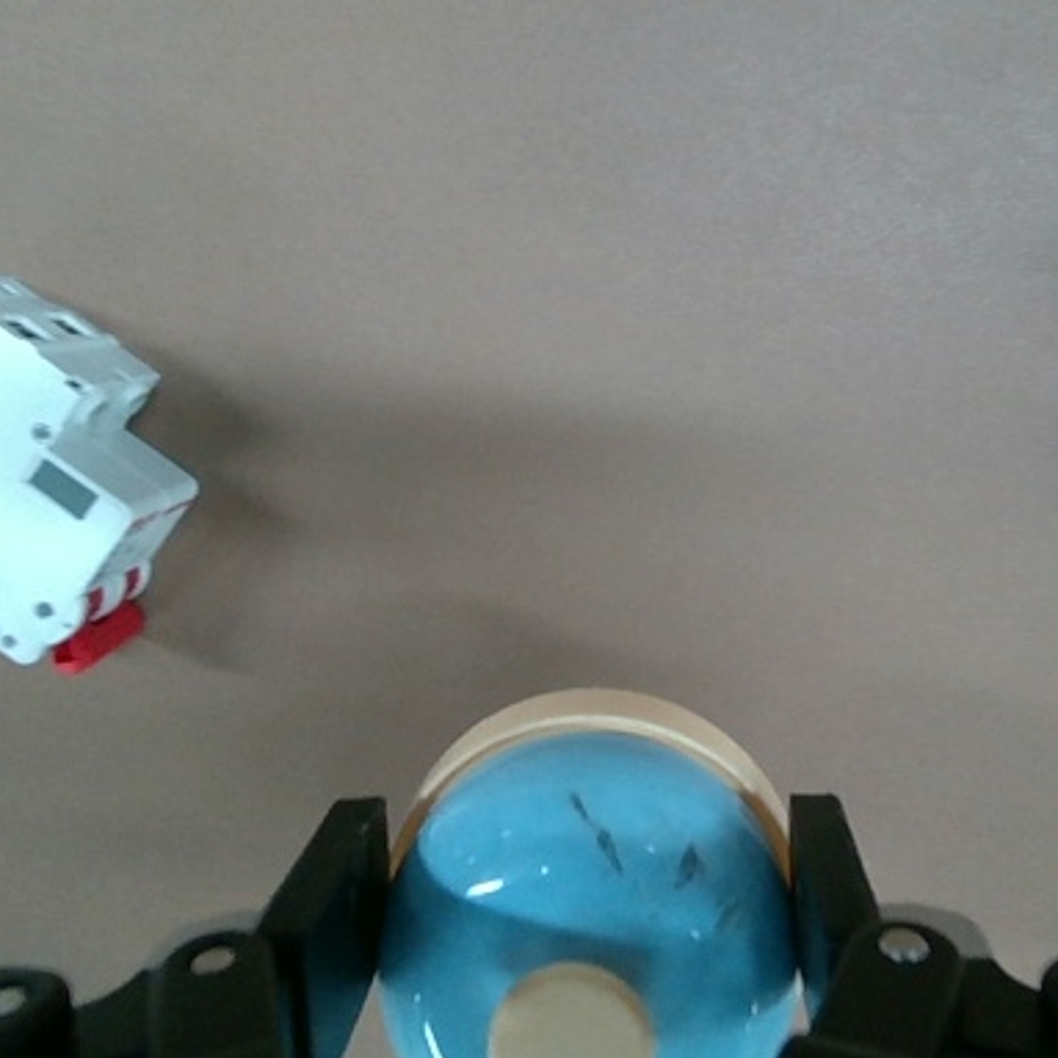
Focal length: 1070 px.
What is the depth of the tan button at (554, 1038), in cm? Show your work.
Physical size ≈ 2.0 cm
Edge pixels: (490, 1038), (653, 1038)
Size in pixels = 653 − 490 = 163 px
Distance from the camera = focal length × physical size ÷ size in pixels = 1070 × 2.0 ÷ 163 = 13.1 cm
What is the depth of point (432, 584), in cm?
26.6
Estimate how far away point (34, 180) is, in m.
0.250
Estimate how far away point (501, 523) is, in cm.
26.4
